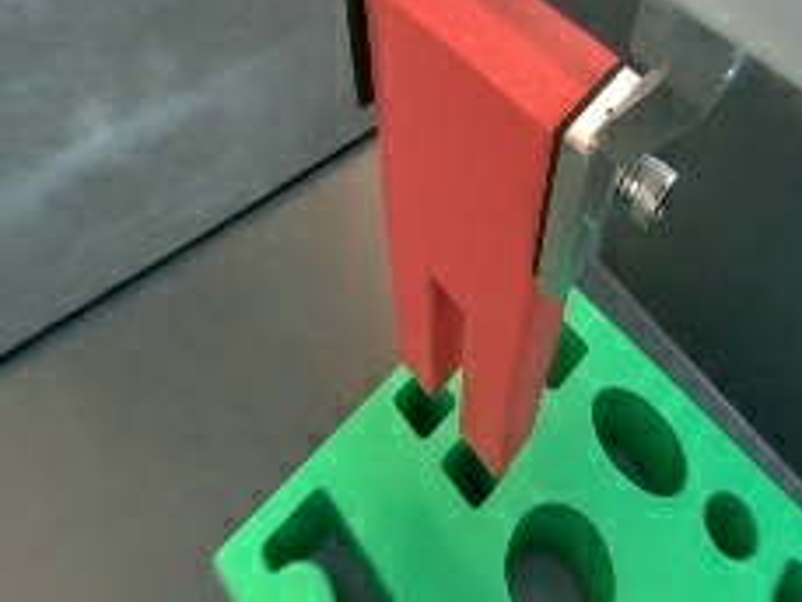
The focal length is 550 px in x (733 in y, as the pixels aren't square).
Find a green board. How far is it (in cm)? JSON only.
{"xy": [695, 579], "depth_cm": 26.1}
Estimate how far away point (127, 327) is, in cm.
38.3
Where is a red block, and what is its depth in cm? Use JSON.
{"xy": [478, 82], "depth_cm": 12.1}
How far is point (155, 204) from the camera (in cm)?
40.3
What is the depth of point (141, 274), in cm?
40.2
